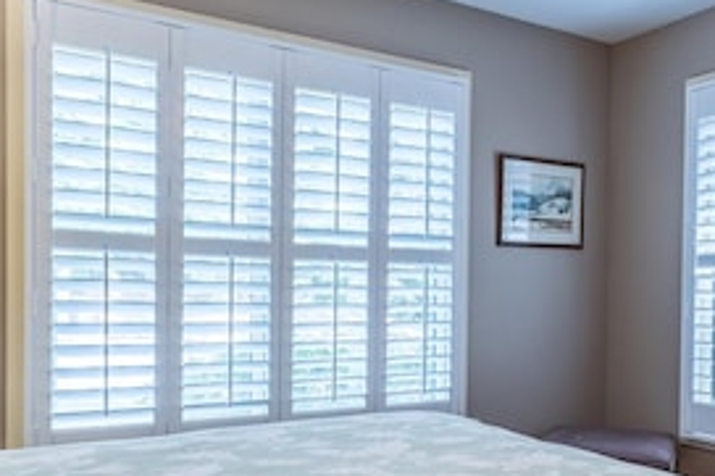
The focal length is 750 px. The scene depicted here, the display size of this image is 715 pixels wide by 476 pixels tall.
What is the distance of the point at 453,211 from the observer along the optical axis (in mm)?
3626

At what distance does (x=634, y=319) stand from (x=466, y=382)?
1.02 meters

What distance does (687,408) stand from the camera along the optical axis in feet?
11.3

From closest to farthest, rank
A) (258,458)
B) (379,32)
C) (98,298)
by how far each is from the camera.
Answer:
1. (258,458)
2. (98,298)
3. (379,32)

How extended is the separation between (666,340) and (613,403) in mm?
538

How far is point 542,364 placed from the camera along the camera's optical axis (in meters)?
3.86

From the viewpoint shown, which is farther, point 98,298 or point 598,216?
point 598,216

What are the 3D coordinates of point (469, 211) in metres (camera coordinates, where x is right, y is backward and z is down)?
(0.57, -3.67, -0.13)

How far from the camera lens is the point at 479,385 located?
3.68 m

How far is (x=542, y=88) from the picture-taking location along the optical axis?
395cm

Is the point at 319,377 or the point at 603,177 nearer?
the point at 319,377

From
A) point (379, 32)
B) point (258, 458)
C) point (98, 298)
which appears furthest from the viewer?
point (379, 32)

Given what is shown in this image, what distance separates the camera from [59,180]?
2.92m

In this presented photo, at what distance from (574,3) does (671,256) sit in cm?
135

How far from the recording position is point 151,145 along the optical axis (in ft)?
9.99

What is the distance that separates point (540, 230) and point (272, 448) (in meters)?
2.24

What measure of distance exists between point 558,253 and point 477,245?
0.54 metres

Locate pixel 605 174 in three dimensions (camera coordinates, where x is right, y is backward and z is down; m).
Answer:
(1.42, -4.08, -0.36)

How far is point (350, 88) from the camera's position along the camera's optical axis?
3.41m

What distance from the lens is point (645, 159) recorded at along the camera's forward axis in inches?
152

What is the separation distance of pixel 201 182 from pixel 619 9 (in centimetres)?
218

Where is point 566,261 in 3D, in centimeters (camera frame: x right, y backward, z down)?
(116, -396, 13)

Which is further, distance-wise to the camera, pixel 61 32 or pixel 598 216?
pixel 598 216
